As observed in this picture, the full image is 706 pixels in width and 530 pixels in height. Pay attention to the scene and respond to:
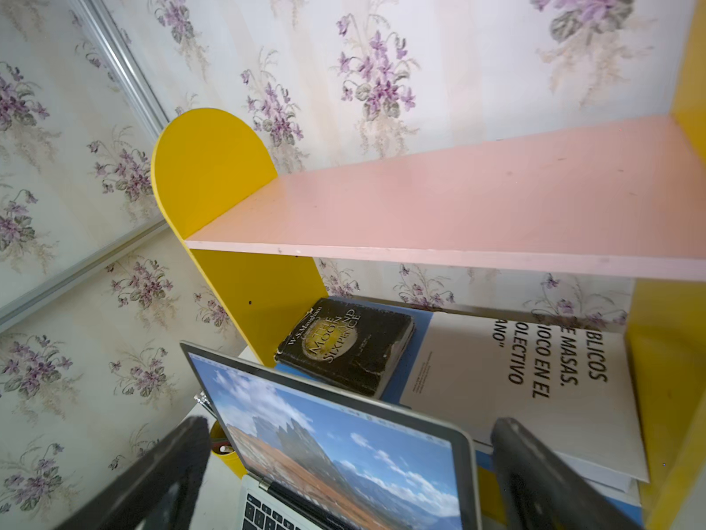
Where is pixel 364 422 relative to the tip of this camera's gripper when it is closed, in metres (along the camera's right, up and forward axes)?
(0.010, -0.051, 0.110)

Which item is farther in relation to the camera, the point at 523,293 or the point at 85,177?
the point at 85,177

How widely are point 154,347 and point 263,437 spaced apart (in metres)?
0.556

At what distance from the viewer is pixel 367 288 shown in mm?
666

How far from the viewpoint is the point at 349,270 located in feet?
2.183

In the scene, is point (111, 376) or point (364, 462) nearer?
point (364, 462)

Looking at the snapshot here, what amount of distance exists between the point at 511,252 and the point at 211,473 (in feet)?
2.196

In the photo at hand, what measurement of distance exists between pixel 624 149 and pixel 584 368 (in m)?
0.219

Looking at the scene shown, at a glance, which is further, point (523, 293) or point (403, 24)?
point (523, 293)

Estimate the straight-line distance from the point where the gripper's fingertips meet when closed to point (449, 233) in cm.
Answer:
15.7

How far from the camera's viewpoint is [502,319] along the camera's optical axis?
20.66 inches

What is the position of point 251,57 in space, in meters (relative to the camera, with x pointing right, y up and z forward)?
(-0.170, 0.322, 0.486)

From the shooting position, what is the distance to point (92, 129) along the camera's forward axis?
1.951 ft

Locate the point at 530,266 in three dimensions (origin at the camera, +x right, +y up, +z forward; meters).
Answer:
(0.104, -0.001, 0.179)

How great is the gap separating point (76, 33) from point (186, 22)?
0.262 m

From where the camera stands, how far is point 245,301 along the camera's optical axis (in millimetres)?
485

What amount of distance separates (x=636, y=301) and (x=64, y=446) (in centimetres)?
97.6

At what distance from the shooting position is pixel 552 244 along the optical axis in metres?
0.175

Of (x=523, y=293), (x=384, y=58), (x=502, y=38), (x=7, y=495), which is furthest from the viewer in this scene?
(x=7, y=495)

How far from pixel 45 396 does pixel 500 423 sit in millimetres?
813

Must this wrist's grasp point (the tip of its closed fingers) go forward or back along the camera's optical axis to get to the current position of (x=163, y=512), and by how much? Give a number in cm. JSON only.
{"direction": "back", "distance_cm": 1.7}

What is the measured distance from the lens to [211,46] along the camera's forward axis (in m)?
0.511

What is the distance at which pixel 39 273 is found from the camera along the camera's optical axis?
1.779 ft

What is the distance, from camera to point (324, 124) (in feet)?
1.613

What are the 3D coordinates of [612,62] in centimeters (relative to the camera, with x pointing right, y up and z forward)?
(25.4, 18.5, 29.9)

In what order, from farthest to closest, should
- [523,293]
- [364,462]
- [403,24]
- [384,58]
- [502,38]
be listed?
1. [523,293]
2. [384,58]
3. [403,24]
4. [502,38]
5. [364,462]

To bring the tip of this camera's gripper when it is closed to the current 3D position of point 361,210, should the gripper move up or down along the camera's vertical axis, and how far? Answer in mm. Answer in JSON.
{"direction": "up", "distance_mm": 101}
